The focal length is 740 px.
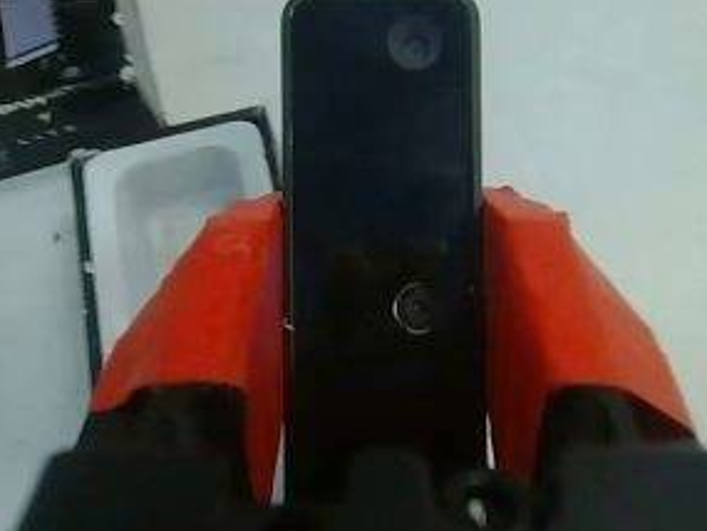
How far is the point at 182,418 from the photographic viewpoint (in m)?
0.072

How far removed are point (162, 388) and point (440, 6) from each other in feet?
0.234

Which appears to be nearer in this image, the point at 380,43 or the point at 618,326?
the point at 618,326

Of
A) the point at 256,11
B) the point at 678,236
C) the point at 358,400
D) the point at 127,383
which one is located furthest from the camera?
the point at 256,11

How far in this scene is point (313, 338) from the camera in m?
0.111

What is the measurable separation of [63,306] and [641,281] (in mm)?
139

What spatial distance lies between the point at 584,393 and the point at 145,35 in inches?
7.09

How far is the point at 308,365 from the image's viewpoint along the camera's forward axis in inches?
4.37

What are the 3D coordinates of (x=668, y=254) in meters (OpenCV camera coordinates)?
(0.075, -0.003, 0.174)

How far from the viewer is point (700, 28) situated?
19.8cm

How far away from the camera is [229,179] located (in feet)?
0.568

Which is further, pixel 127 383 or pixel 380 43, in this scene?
pixel 380 43

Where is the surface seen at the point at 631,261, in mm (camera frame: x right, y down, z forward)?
(66, -1, 174)

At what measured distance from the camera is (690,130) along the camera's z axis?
18.6cm

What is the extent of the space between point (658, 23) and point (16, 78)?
166mm

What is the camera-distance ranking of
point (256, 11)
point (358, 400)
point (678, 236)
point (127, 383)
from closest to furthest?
1. point (127, 383)
2. point (358, 400)
3. point (678, 236)
4. point (256, 11)

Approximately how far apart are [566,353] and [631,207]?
0.114m

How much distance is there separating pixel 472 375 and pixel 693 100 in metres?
0.122

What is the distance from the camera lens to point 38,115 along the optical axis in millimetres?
181

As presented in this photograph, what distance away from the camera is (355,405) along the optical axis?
0.110 meters

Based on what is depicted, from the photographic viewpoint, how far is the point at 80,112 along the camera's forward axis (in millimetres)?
184

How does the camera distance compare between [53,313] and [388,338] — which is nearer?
[388,338]

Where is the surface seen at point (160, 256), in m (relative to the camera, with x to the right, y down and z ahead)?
(-0.045, -0.002, 0.175)
